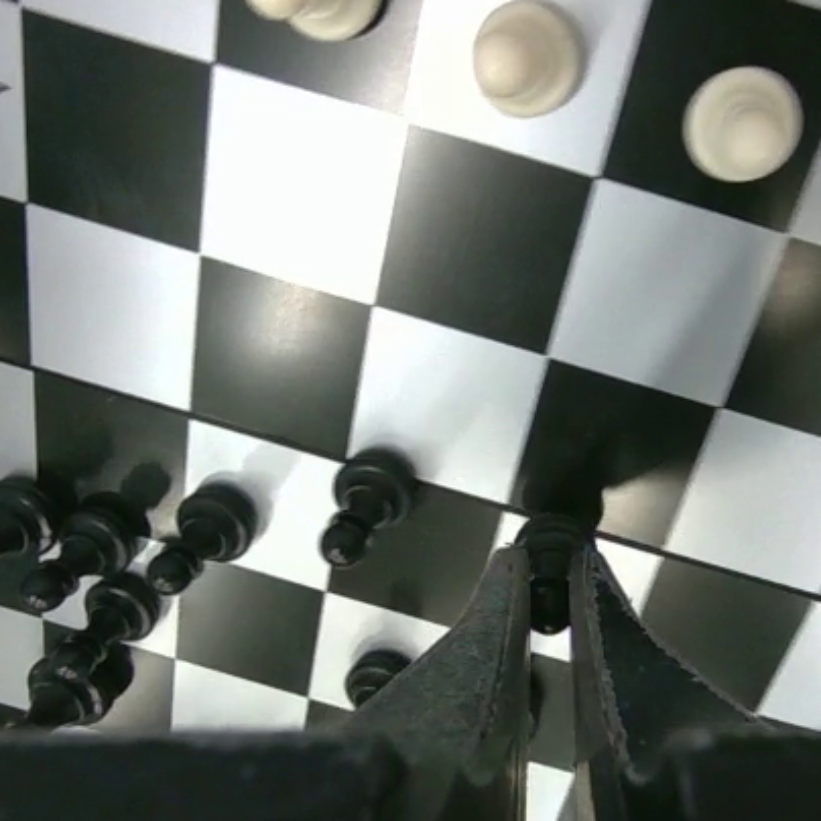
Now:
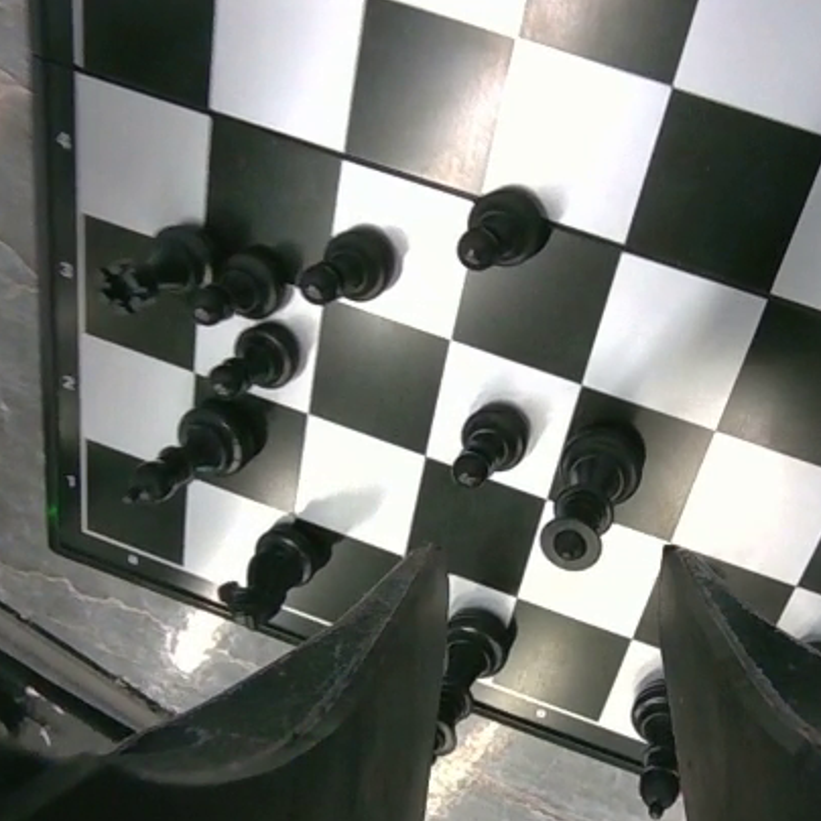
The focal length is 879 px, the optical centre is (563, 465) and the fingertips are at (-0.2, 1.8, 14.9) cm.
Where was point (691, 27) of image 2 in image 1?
[562, 301]
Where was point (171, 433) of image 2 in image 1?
[21, 684]
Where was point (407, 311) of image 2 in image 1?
[276, 566]
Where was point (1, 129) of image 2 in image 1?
out of view
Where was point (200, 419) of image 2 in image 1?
[51, 673]
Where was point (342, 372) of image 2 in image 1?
[209, 616]
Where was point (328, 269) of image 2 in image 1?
[176, 554]
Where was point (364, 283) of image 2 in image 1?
[223, 549]
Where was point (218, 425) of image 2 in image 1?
[71, 679]
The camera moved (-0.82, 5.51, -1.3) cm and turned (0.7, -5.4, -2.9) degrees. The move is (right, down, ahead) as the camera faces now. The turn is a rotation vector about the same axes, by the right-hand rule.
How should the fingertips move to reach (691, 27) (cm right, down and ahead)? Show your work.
Same point in image 1: (562, 301)
Lens distortion: small
Corrected for the turn = (562, 301) rotated by (-0.7, 5.4, 2.9) degrees = (653, 314)
Parallax in y = 314 - 27 = 287 px
Pixels from centre = 314 - 465 = -151 px
Depth = (focal length · move down - pixels from centre · move ahead) / parallax = (879 · 5.51 - (-151) · (-1.3)) / 287 = (4843.29 - 196.3) / 287 = 4646.99 / 287 = 16.2 cm
Right of the camera = (x - centre x) · depth / focal length = (691 - 563) · 16.2 / 879 = 2.4 cm
Down from the camera = (y - centre y) · depth / focal length = (27 - 465) · 16.2 / 879 = -8.1 cm
Offset = (right, down, depth) - fingertips = (2.4, -8.1, 16.2) - (-0.2, 1.8, 14.9) = (2.6, -9.9, 1.3) cm
Between the fingers? no
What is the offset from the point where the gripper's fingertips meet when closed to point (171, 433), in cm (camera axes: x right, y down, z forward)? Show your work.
Same point in image 1: (21, 684)
Lens distortion: small
Corrected for the turn = (21, 684) rotated by (-0.7, 5.4, 2.9) degrees = (118, 659)
Parallax in y = 659 - 433 = 226 px
Pixels from centre = 659 - 465 = 194 px
Depth = (focal length · move down - pixels from centre · move ahead) / parallax = (879 · 5.51 - 194 · (-1.3)) / 226 = (4843.29 - (-252.2)) / 226 = 5095.49 / 226 = 22.5 cm
Right of the camera = (x - centre x) · depth / focal length = (171 - 563) · 22.5 / 879 = -10.0 cm
Down from the camera = (y - centre y) · depth / focal length = (433 - 465) · 22.5 / 879 = -0.8 cm
Offset = (right, down, depth) - fingertips = (-10.0, -0.8, 22.5) - (-0.2, 1.8, 14.9) = (-9.8, -2.6, 7.6) cm
Between the fingers? no
